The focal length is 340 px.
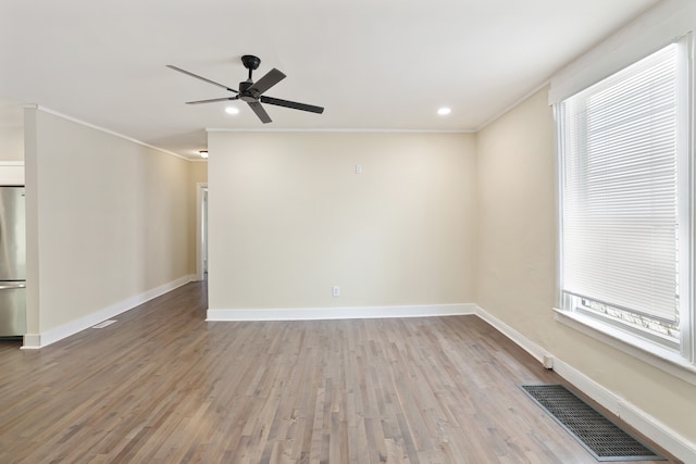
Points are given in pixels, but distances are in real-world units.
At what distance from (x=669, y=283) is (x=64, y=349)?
524cm

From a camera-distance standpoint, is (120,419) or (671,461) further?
(120,419)

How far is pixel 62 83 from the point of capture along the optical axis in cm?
302

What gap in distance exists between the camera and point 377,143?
4.72 meters

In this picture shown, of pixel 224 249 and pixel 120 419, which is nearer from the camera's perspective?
pixel 120 419

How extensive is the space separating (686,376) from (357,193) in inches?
141

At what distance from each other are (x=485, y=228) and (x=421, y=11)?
315cm

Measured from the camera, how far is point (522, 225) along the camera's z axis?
141 inches

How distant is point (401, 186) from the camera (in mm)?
4734

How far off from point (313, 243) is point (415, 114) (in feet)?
6.93

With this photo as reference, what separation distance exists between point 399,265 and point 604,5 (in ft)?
11.1

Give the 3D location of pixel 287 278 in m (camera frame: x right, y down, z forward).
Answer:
(-0.83, 0.64, 4.67)

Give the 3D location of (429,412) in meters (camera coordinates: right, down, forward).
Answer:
(0.57, 1.27, 2.39)

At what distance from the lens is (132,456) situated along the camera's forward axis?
196cm

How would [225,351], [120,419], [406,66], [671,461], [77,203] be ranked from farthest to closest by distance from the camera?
[77,203]
[225,351]
[406,66]
[120,419]
[671,461]

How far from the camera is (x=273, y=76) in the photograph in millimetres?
2223

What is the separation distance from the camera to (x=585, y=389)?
2.62m

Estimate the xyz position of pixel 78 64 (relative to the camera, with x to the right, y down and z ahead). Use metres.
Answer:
(-2.10, -1.30, 2.66)

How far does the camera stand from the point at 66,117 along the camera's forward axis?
3988 mm

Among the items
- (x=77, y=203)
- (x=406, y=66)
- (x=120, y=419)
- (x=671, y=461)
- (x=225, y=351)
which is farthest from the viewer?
(x=77, y=203)

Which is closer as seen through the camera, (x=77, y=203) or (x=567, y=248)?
(x=567, y=248)

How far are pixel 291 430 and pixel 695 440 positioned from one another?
226 cm

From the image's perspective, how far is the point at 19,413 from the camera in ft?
7.95
